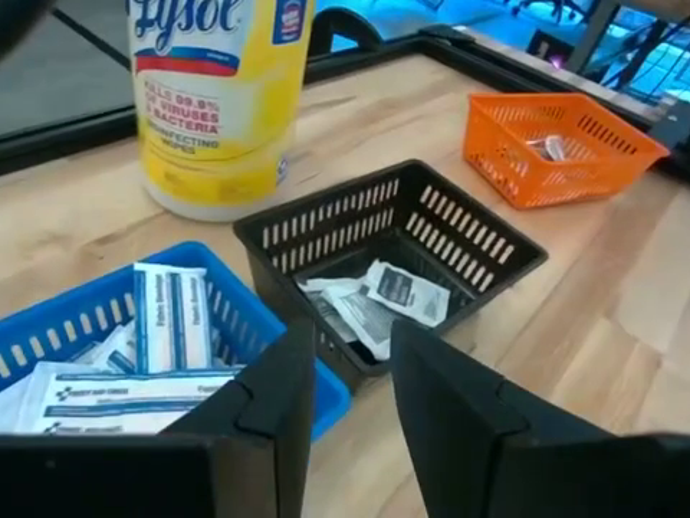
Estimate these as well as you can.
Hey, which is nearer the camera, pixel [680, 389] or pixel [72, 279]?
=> pixel [72, 279]
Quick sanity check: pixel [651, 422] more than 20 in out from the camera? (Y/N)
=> N
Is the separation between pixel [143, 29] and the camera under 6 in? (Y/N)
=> N
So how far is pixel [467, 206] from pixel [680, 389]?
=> 7.1 in
